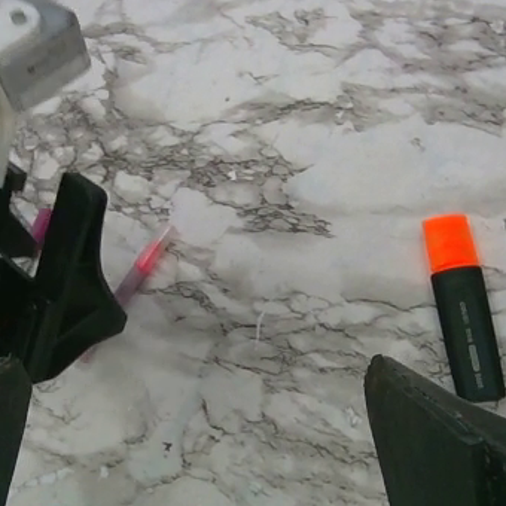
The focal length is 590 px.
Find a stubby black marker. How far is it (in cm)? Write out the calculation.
Location: (457, 277)
Opposite edges: (444, 215), (483, 400)
Size in pixels = √((483 - 444)² + (400 - 215)²) = 189 px
Physical size ≈ 10.8 cm
Depth = focal length · physical size / size in pixels = 590 · 10.8 / 189 = 33.7 cm
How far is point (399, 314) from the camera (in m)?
0.344
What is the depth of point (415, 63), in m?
0.406
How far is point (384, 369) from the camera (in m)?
0.133
